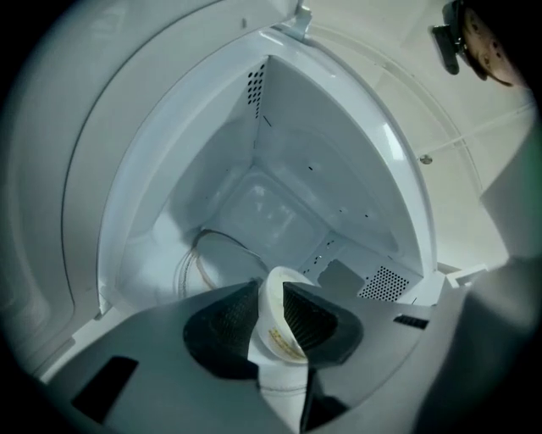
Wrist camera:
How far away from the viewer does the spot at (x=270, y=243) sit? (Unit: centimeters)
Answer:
33.0cm
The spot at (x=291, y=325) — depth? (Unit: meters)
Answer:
0.086m
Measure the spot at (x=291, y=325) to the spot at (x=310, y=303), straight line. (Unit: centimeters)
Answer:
4.2cm
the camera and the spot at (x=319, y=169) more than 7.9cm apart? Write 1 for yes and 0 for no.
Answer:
1
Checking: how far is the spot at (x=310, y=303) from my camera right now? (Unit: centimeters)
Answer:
6.6cm
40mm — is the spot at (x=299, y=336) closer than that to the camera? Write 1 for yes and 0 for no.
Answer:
0
